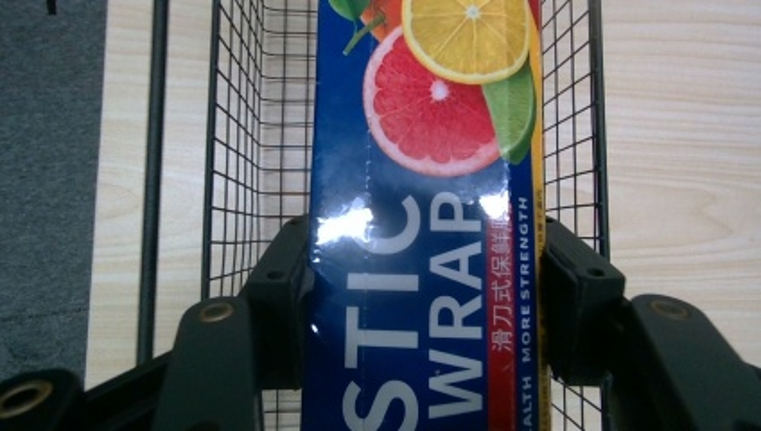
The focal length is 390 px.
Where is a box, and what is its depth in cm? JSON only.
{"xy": [426, 356], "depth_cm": 6.4}
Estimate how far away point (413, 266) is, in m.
0.07
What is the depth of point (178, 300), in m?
0.20
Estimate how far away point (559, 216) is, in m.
0.22
